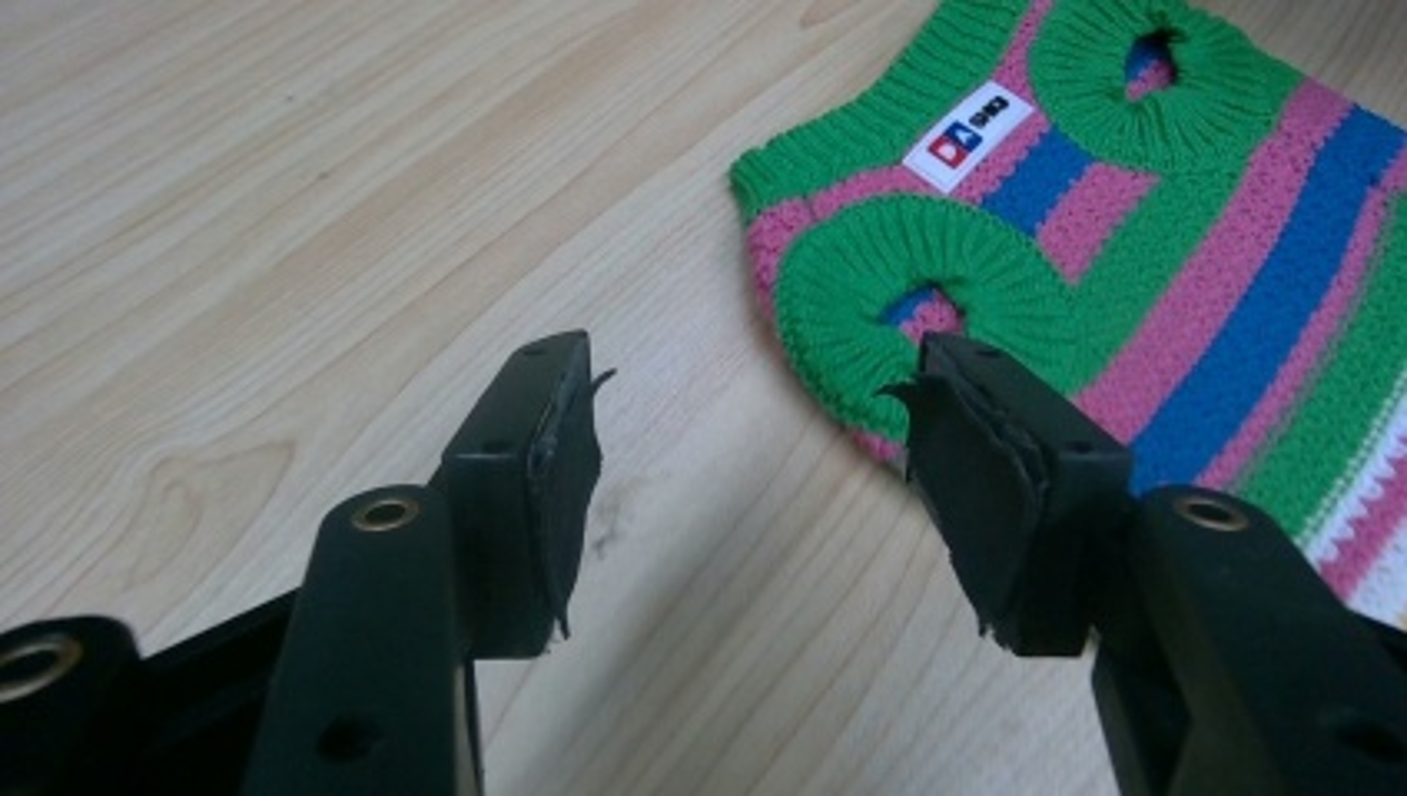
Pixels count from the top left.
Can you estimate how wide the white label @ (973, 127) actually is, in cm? Around 1.4cm across.
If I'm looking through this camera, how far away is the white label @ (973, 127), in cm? About 17.8cm from the camera.
